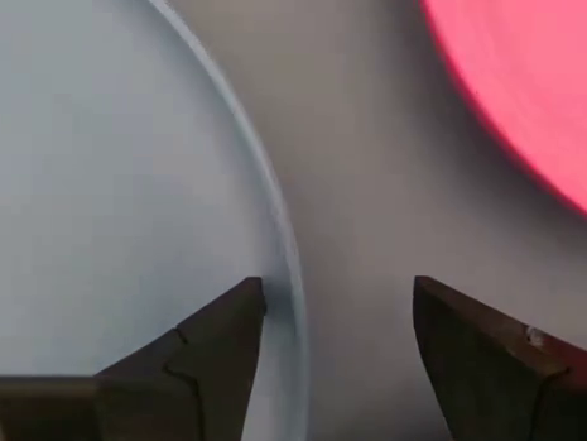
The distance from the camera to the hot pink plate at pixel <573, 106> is 11.9 cm.
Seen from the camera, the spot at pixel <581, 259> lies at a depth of 12.0 cm.
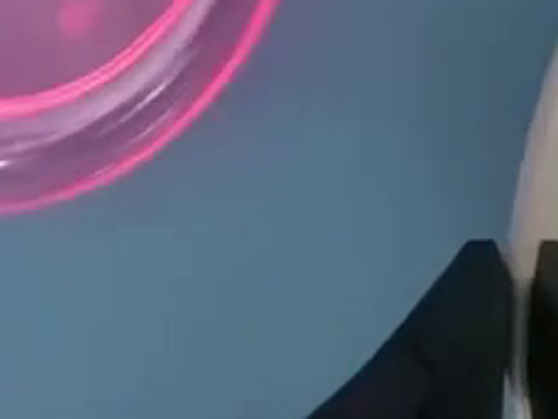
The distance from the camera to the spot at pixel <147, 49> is 16.4 cm.
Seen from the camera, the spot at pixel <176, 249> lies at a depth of 17.9 cm.
